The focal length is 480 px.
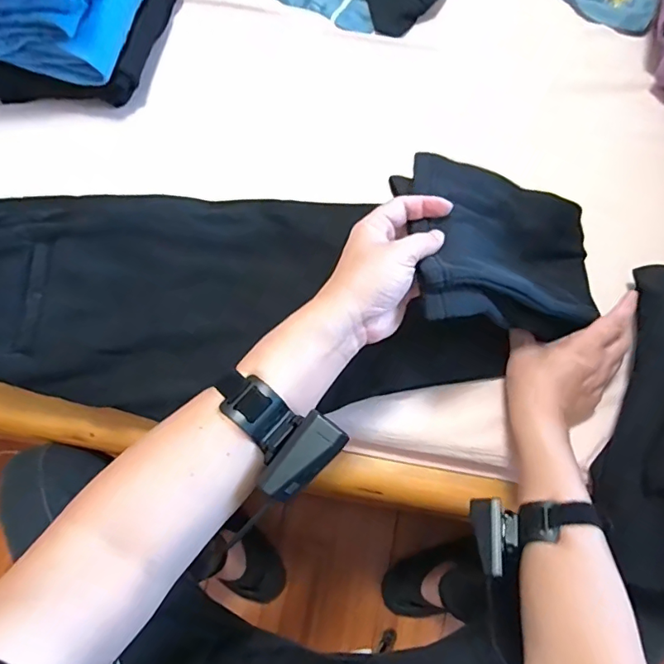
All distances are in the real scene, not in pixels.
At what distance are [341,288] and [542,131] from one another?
48.0 cm

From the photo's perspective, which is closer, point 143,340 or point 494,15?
point 143,340

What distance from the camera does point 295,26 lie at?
2.346 feet

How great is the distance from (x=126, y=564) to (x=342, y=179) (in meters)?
0.596

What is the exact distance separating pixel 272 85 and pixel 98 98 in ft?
0.775

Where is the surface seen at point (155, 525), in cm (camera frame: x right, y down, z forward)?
(-11.2, 12.7, 31.4)

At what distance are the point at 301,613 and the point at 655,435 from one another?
757 mm

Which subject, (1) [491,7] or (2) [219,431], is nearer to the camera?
(2) [219,431]

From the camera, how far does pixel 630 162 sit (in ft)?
2.096

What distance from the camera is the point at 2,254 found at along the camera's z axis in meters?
0.560

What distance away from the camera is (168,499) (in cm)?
32.1

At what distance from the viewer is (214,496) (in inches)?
13.23

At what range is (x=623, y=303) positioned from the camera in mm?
458

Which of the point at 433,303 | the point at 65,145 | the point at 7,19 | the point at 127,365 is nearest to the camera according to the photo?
the point at 433,303

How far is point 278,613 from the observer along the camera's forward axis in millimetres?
907

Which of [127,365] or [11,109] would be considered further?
[11,109]

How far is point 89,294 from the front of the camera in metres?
0.546

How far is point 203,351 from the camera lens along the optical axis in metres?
0.560

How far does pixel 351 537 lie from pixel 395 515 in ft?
0.338

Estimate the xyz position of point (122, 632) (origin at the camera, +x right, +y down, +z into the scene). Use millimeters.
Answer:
(-132, 193, 303)

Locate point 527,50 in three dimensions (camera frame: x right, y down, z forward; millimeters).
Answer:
(286, -401, 713)

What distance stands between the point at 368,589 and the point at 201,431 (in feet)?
2.453

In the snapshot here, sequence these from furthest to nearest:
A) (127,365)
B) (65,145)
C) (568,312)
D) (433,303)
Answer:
(65,145) → (127,365) → (568,312) → (433,303)
